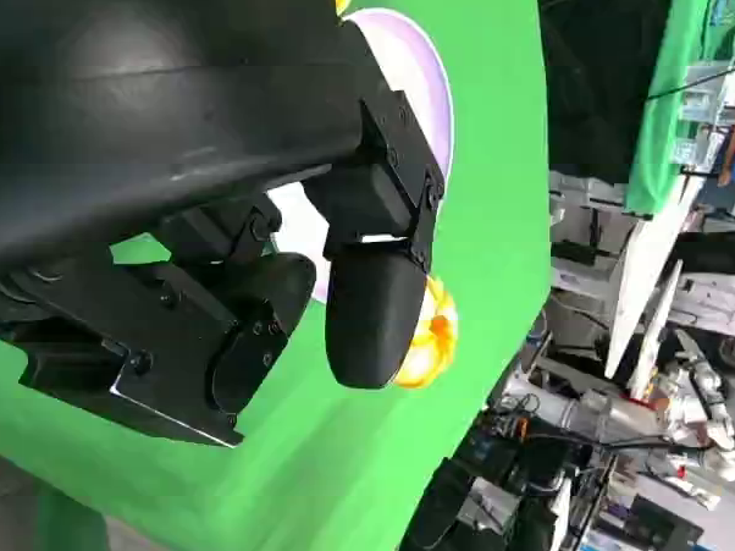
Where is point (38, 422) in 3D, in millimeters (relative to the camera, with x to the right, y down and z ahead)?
(-153, 69, 222)

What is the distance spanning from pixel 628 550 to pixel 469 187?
3.23 m

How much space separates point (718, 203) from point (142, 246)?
1.54 metres

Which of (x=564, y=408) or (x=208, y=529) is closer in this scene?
(x=208, y=529)

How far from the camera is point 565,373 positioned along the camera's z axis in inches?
115.44

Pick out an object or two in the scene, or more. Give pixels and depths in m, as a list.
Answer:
- bread [429, 343]: 0.424 m
- plate [426, 72]: 0.355 m

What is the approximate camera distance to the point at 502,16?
451mm

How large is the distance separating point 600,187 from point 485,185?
1.901 ft

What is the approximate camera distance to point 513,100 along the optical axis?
1.699 ft

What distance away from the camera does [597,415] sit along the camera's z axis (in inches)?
101.65

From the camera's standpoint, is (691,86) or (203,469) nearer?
(203,469)

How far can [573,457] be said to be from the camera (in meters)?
2.86

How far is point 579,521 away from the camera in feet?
9.06

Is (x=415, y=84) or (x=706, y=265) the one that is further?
(x=706, y=265)

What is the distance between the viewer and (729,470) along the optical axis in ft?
6.79

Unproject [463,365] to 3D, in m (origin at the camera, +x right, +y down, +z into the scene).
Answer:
(0.121, 0.115, 0.606)

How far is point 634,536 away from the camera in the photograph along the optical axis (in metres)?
2.81

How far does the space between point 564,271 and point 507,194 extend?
0.96 metres
